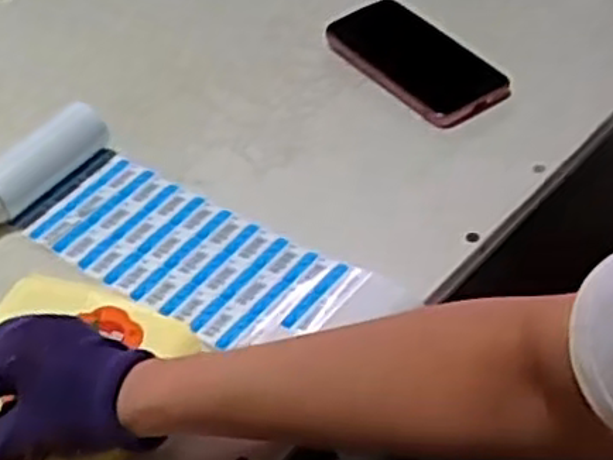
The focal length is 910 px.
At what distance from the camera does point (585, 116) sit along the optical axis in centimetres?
75.7

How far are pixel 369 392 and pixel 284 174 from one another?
26.8 centimetres

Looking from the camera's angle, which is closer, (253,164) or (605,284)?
(605,284)

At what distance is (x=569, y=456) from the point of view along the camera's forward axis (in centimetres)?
46.5

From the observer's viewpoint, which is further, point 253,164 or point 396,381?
point 253,164

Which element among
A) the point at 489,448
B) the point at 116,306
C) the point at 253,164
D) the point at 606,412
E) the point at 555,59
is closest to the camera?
the point at 606,412

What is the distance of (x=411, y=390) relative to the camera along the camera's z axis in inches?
19.34

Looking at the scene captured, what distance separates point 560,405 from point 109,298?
31.8 centimetres

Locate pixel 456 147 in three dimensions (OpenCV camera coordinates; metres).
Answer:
(0.119, -0.065, 0.737)

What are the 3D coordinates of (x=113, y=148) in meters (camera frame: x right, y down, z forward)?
(-0.157, -0.066, 0.737)

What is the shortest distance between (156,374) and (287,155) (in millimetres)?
280

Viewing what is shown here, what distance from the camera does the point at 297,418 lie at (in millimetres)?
503

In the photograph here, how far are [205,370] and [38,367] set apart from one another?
0.09 metres

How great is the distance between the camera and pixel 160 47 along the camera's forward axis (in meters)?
0.84

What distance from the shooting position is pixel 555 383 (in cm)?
46.7

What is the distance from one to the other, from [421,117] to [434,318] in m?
0.29

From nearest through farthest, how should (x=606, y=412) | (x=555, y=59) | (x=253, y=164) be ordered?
(x=606, y=412), (x=253, y=164), (x=555, y=59)

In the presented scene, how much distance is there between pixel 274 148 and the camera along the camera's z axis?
2.444 ft

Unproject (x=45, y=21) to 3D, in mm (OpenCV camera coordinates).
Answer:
(-258, -206, 896)

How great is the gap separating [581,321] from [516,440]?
90 millimetres

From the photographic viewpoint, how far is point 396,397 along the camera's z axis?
493mm

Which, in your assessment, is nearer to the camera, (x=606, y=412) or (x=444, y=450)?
(x=606, y=412)

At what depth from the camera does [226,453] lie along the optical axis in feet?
1.77
